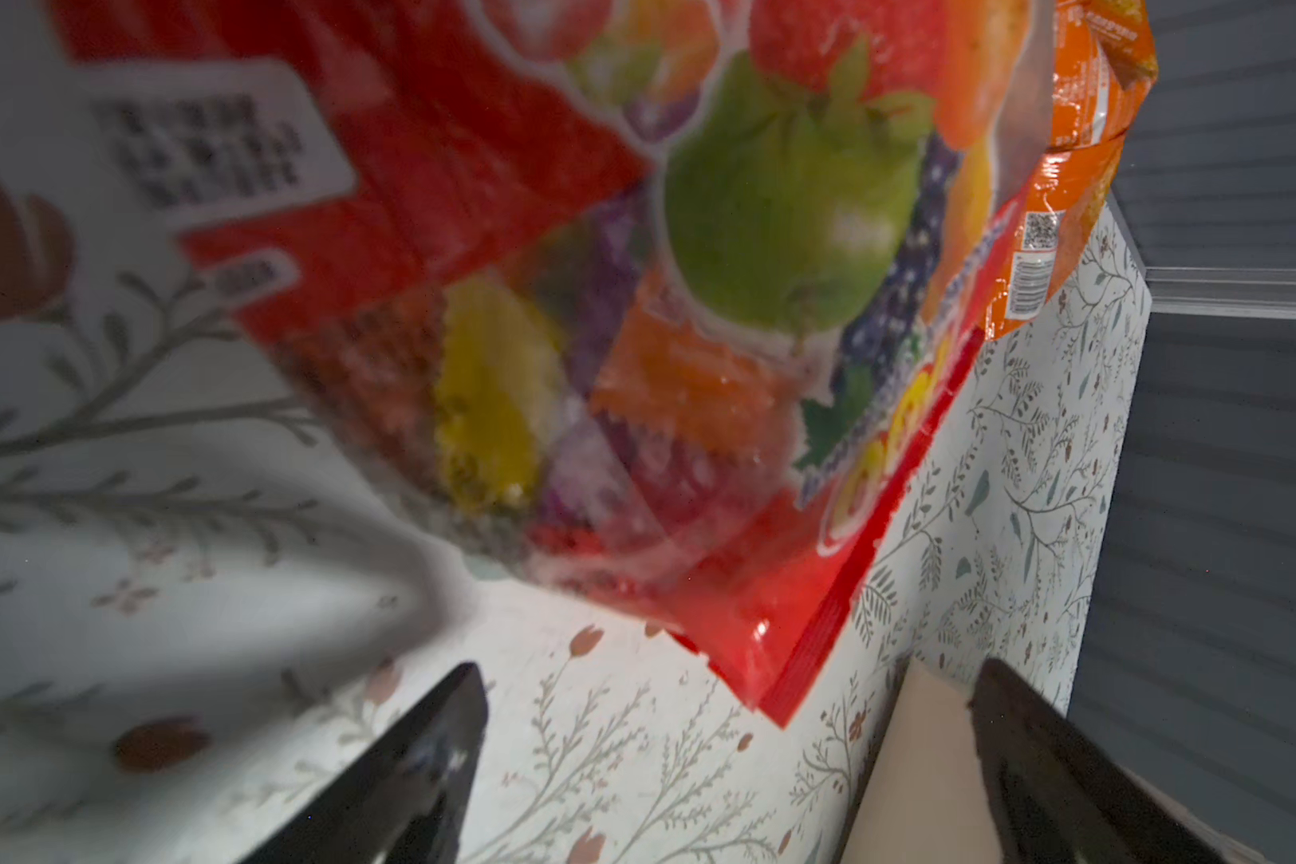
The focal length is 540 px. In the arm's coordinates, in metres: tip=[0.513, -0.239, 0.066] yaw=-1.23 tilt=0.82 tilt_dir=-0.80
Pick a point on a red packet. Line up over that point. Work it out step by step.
Red packet: at (541, 195)
Spot straight below the gripper: (700, 679)
Offset right in the image ≈ -0.027 m
Offset up in the image ≈ 0.076 m
Image right, in the arm's axes = (cos(yaw), sin(yaw)) = (cos(-1.23), sin(-1.23)) = (0.334, -0.942)
Image up, in the arm's axes = (-sin(yaw), cos(yaw)) = (0.942, 0.334)
Move = offset right · image right + offset up · image up = -0.027 · (0.334, -0.942) + 0.076 · (0.942, 0.334) = (0.063, 0.051) m
New position = tip + move = (0.513, -0.239) + (0.063, 0.051) = (0.576, -0.188) m
Distance to move = √(0.063² + 0.051²) = 0.081 m
Already lined up (within 0.02 m)? 0.081 ≥ 0.02, so no
